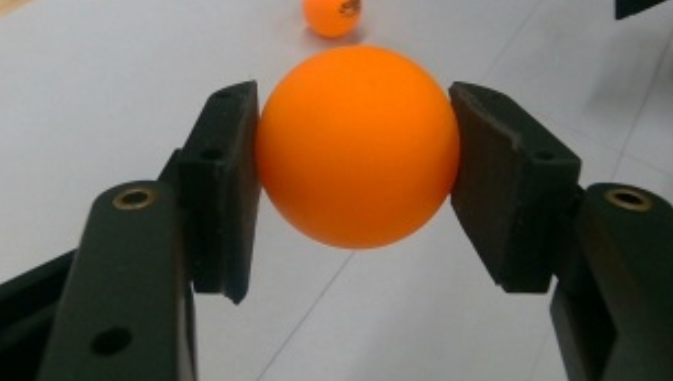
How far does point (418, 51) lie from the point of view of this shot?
32.4 cm.
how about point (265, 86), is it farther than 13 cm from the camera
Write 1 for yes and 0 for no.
1
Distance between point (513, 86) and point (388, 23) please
9.9 cm.
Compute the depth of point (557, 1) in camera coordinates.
36.9 cm.
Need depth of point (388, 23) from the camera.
34.0 cm.
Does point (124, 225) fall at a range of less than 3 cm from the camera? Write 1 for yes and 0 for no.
0
